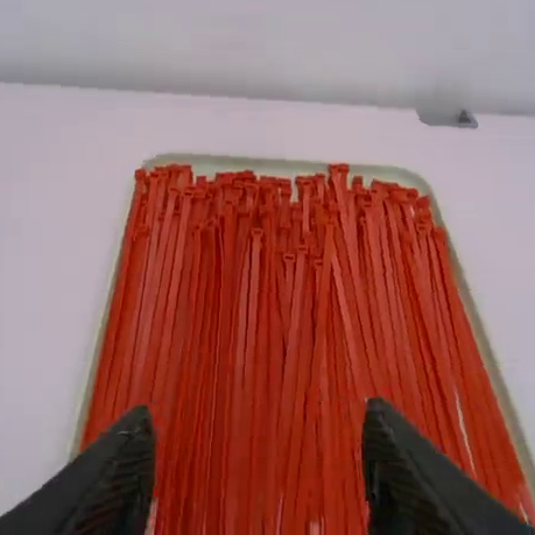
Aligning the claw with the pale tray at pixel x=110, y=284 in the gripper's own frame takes 103 millimetres to the left and 82 millimetres down.
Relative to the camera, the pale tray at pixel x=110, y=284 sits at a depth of 316 millimetres.
